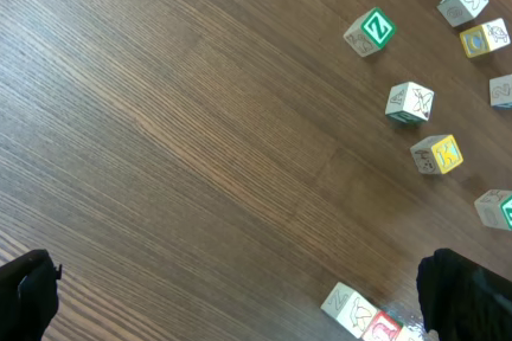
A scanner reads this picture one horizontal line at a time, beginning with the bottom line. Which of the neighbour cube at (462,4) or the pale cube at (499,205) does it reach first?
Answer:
the pale cube
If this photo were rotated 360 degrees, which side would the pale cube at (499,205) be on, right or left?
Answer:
right
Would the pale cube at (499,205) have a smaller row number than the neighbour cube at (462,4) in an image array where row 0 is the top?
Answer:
no
